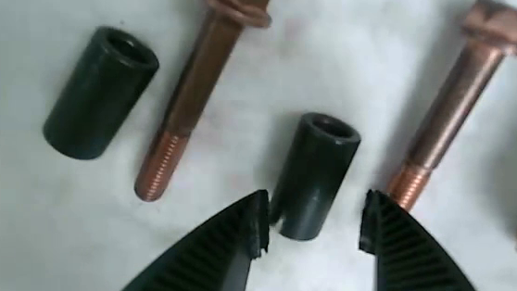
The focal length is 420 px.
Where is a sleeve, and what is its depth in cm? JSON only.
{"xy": [317, 165], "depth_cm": 11.7}
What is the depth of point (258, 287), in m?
0.146
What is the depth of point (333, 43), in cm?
11.4
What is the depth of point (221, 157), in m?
0.128
